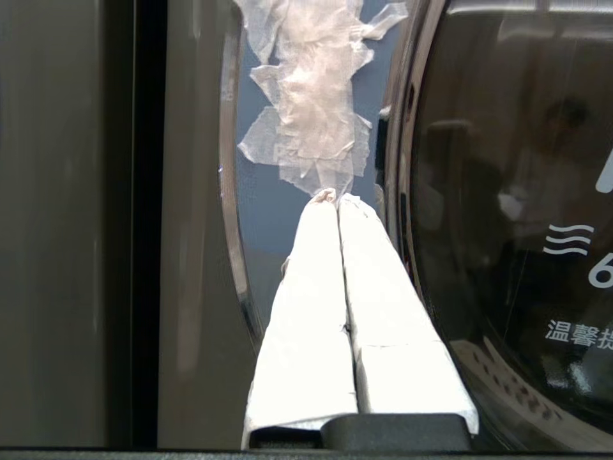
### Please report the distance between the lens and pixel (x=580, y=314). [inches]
6.7 in

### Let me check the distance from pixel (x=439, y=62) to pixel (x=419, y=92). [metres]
0.012 m

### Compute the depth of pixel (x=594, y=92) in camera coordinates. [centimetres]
14.5 cm

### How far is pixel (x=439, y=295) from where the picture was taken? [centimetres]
17.5 cm

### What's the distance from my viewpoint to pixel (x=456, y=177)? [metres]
0.158 m

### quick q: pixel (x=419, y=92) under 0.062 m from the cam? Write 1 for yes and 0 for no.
0

